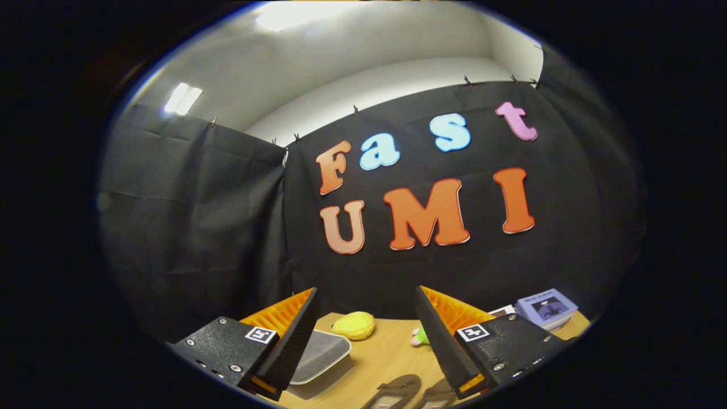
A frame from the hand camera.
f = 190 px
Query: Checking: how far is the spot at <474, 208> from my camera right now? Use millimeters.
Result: 713
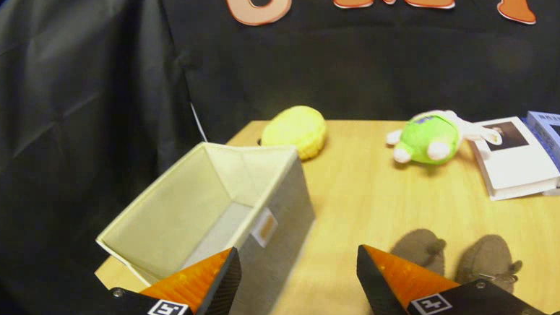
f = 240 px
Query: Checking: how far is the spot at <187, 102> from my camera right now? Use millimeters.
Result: 1027
